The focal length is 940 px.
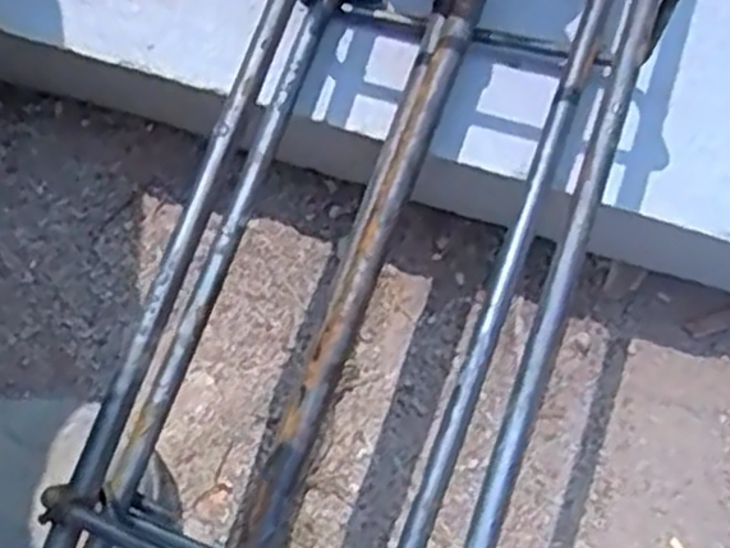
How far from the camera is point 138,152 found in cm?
45.5

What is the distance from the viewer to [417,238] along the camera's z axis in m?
0.459

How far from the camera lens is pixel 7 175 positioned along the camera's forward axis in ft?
1.503

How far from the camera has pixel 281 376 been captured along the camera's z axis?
43.7 cm

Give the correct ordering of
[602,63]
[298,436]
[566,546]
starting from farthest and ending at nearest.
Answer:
[566,546] > [602,63] > [298,436]

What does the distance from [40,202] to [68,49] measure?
3.73 inches

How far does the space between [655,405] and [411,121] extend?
18.9 centimetres

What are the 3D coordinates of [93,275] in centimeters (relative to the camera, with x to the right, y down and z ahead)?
(-13.0, 0.0, 45.3)

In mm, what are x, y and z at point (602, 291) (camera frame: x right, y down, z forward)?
(114, 8, 451)

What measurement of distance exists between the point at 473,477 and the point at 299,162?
0.557 ft

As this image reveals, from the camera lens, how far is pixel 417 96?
0.356m

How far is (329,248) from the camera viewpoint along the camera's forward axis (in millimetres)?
453

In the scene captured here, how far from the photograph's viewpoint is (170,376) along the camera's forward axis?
0.343m

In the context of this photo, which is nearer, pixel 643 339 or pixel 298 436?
pixel 298 436

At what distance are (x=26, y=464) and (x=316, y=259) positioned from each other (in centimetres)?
15.8

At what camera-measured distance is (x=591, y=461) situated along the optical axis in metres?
0.436

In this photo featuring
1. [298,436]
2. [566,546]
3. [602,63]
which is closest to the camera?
[298,436]

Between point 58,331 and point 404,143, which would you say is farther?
point 58,331

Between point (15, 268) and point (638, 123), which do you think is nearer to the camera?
point (638, 123)

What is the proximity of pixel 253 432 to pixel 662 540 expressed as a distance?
0.626 ft

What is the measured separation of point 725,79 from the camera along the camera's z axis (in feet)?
1.291

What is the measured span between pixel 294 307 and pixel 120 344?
0.278 ft

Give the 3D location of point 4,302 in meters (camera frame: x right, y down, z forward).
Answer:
(-0.174, 0.013, 0.455)
